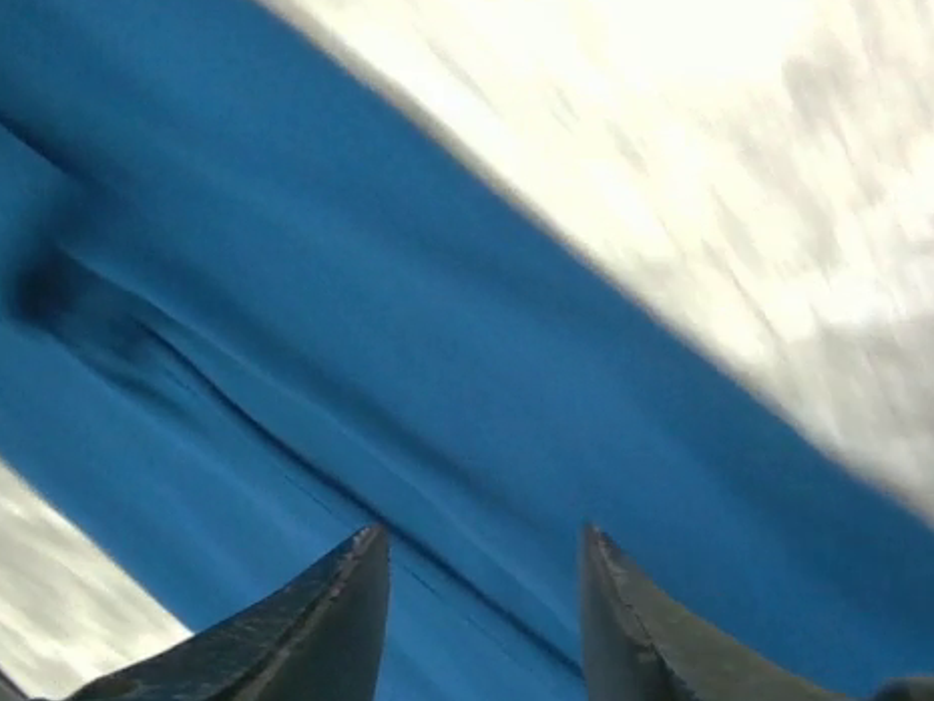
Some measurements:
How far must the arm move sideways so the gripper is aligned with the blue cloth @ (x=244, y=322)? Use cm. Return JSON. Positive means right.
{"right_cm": -8.1}

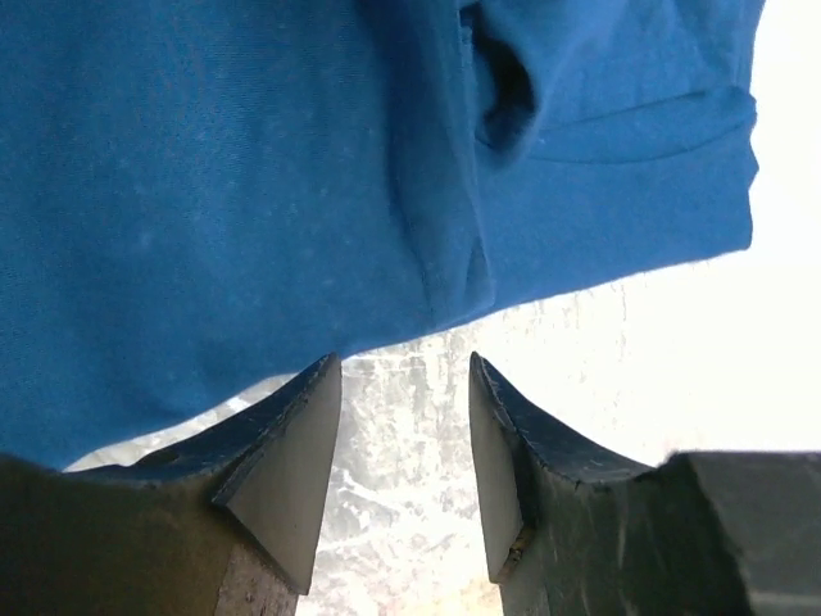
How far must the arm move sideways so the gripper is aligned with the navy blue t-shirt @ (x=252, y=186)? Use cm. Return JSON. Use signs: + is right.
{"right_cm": -5.0}

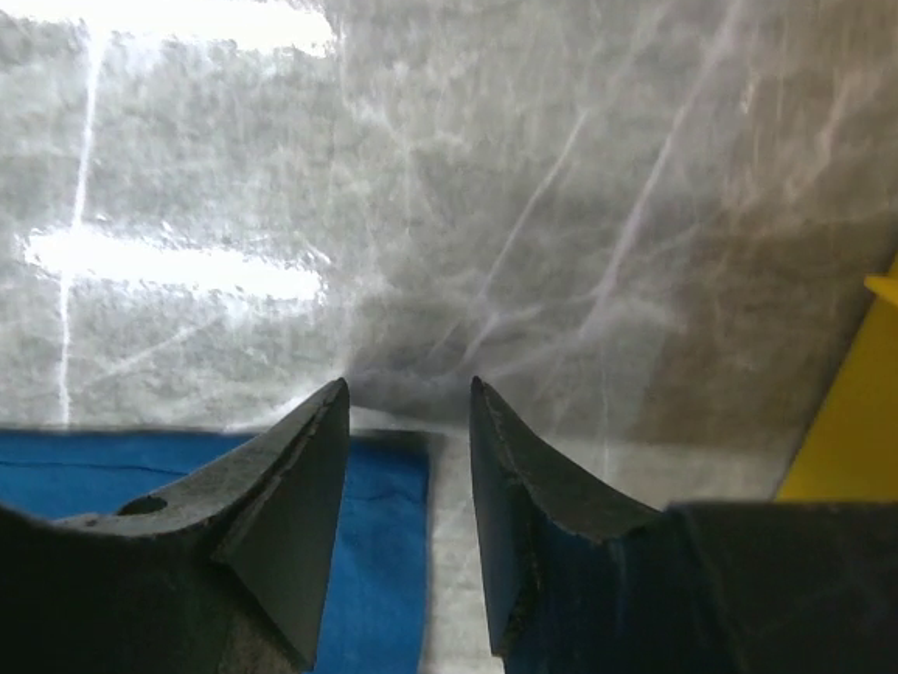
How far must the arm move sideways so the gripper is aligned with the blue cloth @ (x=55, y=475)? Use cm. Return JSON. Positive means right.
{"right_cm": -10.1}

